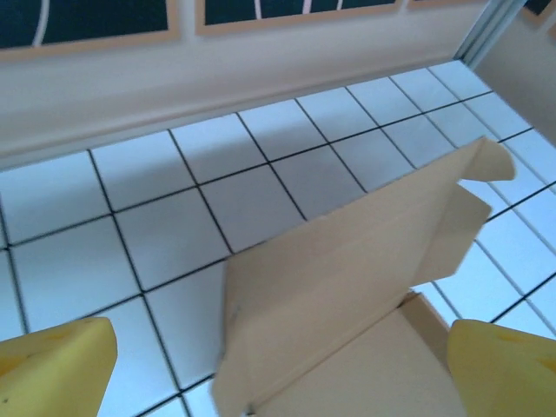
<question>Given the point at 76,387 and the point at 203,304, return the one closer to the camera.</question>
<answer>the point at 76,387</answer>
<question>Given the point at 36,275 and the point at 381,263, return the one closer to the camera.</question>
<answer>the point at 381,263</answer>
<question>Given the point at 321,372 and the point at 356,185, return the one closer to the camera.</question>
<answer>the point at 321,372</answer>
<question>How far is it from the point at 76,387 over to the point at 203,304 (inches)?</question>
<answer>10.8 inches</answer>
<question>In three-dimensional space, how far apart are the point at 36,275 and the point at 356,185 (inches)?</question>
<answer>14.9 inches</answer>
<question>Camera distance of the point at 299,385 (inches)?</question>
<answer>12.7 inches</answer>
